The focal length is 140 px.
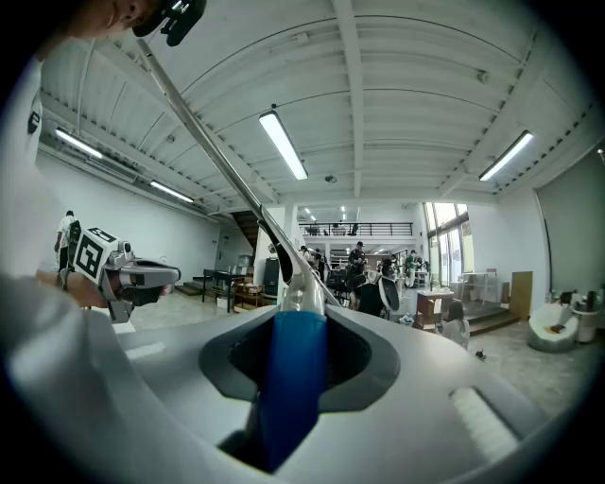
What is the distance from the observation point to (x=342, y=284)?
3.386m

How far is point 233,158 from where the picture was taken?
2.047 meters

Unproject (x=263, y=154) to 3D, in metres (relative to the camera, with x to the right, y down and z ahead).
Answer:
(-0.626, -1.316, 2.089)

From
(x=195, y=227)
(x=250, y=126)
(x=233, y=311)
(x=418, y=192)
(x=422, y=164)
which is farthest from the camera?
(x=195, y=227)

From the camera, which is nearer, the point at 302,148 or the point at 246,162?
the point at 302,148

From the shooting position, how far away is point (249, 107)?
4.148ft

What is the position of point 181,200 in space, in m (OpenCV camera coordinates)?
(-3.856, -1.134, 3.745)

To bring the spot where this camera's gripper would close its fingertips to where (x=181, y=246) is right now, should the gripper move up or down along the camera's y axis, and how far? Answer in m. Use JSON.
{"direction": "down", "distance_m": 0.284}

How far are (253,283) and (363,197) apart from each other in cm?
328.5

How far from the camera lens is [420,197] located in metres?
2.453

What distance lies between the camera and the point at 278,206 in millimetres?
3511

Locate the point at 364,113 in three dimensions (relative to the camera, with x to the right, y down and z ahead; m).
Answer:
(0.708, -1.394, 1.262)

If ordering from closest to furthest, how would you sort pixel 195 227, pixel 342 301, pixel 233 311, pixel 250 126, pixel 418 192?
1. pixel 250 126
2. pixel 418 192
3. pixel 233 311
4. pixel 342 301
5. pixel 195 227

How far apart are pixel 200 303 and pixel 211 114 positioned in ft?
12.784

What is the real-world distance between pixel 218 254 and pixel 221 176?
3.474 m

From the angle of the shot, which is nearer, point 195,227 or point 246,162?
point 246,162

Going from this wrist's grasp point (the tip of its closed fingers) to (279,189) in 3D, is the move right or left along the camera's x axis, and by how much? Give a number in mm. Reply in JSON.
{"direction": "left", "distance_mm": 522}

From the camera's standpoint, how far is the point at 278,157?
2.156 meters

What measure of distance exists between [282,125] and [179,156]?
7.152ft

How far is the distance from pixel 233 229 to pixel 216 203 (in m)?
1.603

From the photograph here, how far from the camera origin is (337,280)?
11.536 ft

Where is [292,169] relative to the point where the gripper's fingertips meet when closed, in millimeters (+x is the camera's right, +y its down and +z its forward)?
(-133, -1027, 1878)

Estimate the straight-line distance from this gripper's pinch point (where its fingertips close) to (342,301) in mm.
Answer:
3867

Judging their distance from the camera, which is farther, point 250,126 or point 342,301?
point 342,301

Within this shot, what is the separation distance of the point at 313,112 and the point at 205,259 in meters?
5.642

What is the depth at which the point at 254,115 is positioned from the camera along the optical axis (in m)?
1.390

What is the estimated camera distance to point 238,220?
4626mm
